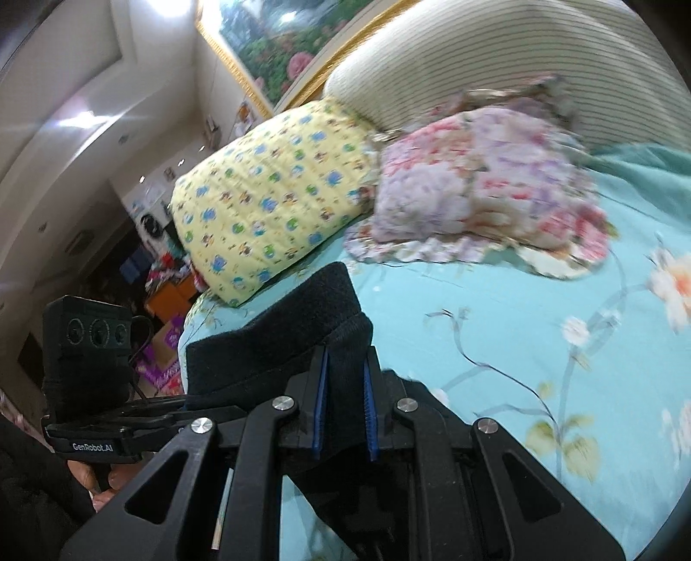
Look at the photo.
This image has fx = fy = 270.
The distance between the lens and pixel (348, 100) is 52.8 cm.
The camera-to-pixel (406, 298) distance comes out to 37.0 cm.
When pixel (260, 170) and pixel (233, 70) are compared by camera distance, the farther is pixel (233, 70).
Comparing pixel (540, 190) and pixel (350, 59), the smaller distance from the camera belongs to pixel (540, 190).
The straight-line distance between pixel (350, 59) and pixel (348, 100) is 11.4 cm.
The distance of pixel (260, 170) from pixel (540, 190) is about 54.4 cm.
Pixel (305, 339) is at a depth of 11.7 cm.
